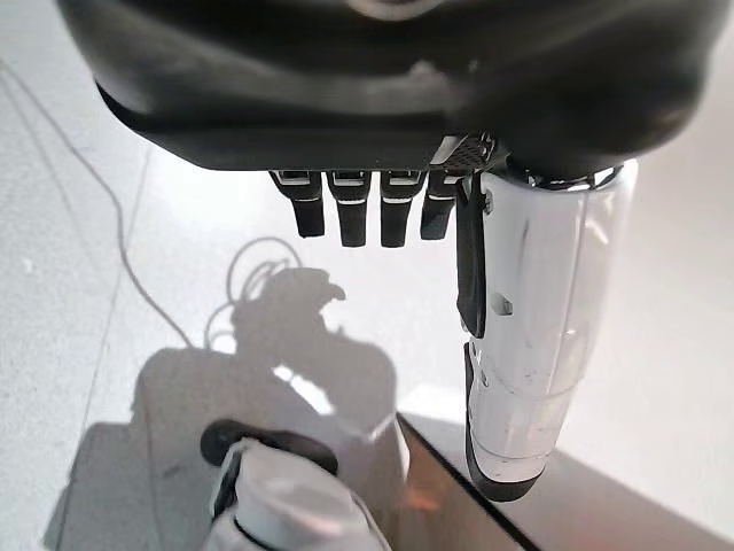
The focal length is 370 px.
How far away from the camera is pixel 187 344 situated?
48.6 cm

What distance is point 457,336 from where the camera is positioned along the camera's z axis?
0.58 m

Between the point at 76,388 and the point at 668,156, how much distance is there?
3.630 ft

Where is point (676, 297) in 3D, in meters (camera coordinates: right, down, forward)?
(0.579, 0.055, 0.705)

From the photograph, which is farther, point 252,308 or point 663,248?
point 663,248

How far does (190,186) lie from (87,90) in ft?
0.65

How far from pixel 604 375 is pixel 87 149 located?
86.8 cm

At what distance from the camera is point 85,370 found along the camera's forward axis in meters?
0.45

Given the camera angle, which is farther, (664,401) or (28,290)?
(664,401)

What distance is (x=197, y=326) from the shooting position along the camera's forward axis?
49.3cm

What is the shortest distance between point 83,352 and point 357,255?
0.37m

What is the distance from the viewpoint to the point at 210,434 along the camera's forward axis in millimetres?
468

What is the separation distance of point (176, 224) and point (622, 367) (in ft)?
2.47

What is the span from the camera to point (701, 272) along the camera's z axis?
2.412 ft

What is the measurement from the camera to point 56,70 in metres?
0.52

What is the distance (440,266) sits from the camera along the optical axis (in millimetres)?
603

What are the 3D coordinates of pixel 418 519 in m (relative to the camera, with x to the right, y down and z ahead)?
(0.060, 0.341, 0.505)

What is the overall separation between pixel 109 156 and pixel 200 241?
17.1 cm

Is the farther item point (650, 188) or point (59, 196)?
point (650, 188)

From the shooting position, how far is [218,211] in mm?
533

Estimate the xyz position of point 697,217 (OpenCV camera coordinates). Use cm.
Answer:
(67.5, -10.8, 76.6)
